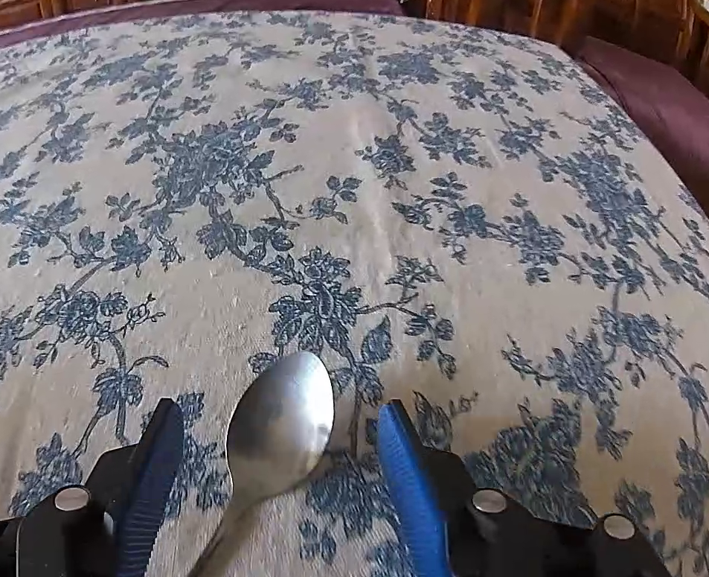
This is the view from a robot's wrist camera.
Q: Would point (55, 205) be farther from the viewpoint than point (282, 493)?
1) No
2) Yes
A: 2
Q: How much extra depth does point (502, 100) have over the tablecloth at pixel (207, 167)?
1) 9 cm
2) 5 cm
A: 1
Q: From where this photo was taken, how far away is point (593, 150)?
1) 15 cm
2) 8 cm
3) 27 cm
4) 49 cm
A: 3
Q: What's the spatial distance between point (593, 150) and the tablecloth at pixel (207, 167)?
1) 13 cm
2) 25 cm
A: 2
